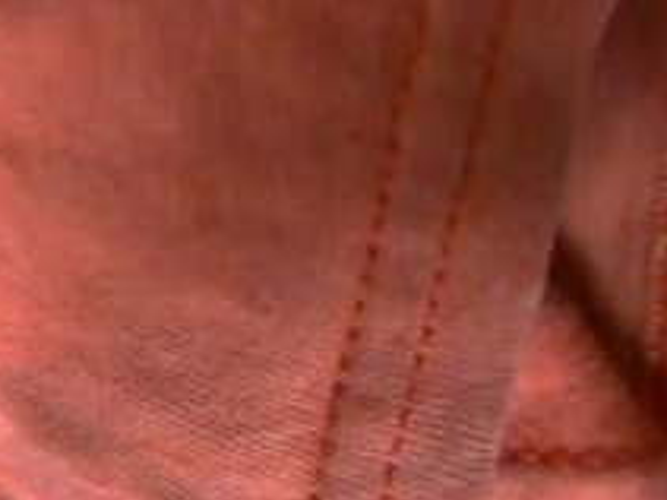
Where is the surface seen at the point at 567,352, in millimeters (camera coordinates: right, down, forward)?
(23, 10, 104)

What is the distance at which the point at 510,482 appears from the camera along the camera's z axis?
0.109 m

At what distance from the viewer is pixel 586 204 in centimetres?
9.9

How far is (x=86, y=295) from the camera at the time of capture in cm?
10.8

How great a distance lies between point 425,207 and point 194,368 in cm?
3.1

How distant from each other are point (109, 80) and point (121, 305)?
0.079ft

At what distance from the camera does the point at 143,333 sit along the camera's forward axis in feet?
0.354

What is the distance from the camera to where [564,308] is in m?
0.103

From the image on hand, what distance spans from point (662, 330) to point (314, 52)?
0.045 metres

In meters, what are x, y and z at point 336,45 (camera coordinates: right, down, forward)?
(0.000, -0.018, 0.091)

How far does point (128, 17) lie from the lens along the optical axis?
9.3 centimetres

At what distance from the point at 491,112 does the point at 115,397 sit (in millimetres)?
51

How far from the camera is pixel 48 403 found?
114mm

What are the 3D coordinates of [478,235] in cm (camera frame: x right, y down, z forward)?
(1.3, -0.1, 9.6)

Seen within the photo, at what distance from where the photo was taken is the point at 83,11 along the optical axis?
94 millimetres

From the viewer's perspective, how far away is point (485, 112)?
0.298 feet

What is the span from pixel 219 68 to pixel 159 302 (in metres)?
0.026
